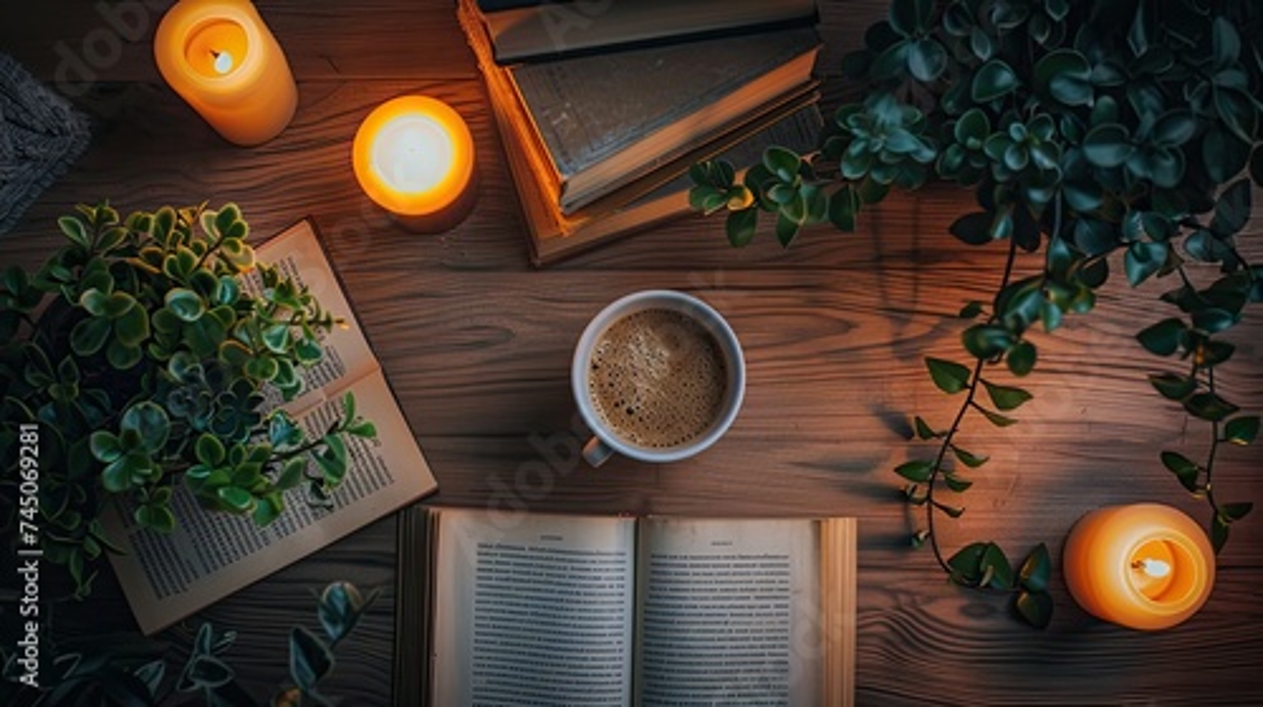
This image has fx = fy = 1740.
Estimate the white coffee mug's real width, not how big it looks in the image.
8.9 cm.
Not the length, the width: how wide is the small candle at (1140, 564)?
7.7 cm.
Set the gripper width for the coffee with foam: how wide is it?
7.3 cm.
